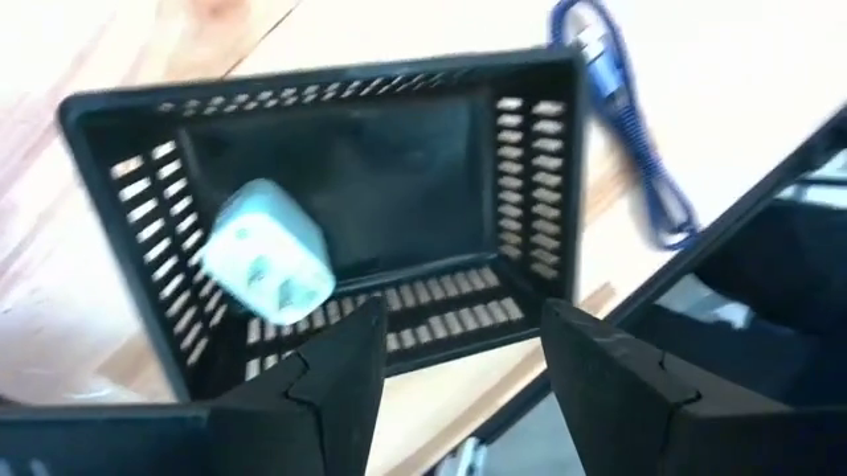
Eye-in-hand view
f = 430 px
After a top-bottom mirror of this image, would the pale-blue cube at pixel (267, 251) sit in the right or left half? left
Are both of these false from the camera's view: 'the pale-blue cube at pixel (267, 251) is right of the gripper' and 'the gripper is left of the pale-blue cube at pixel (267, 251)'? yes
